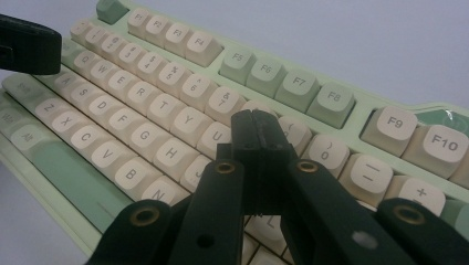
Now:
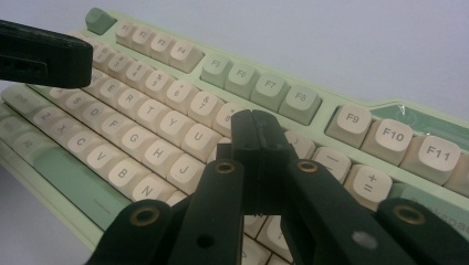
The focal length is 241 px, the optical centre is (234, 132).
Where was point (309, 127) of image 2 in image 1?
[341, 131]
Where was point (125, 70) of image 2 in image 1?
[137, 61]
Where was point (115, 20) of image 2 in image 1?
[128, 9]
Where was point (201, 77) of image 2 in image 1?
[220, 72]
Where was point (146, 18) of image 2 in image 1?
[159, 10]
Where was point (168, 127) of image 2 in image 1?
[183, 125]
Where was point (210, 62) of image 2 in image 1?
[231, 55]
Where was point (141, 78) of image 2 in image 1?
[153, 71]
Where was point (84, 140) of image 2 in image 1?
[89, 136]
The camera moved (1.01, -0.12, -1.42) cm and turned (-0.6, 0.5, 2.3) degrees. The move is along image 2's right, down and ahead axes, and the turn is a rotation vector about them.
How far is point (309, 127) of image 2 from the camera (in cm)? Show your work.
Same point in image 1: (341, 131)
Lens distortion: small
Corrected for the turn = (341, 131) rotated by (0.6, -0.5, -2.3) degrees = (338, 124)
Parallax in x = 338 - 309 = 29 px
Pixels from centre = 338 - 234 = 104 px
Depth = (focal length × move right - pixels from centre × move ahead) / parallax = (241 × 1.01 - 104 × (-1.42)) / 29 = (243.41 - (-147.68)) / 29 = 391.09 / 29 = 13.5 cm
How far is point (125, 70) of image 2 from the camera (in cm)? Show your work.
Same point in image 1: (137, 61)
Lens distortion: small
Corrected for the turn = (137, 61) rotated by (0.6, -0.5, -2.3) degrees = (131, 62)
Parallax in y = 62 - 70 = -8 px, too small to triangulate
Estimated depth ≈ 16.5 cm
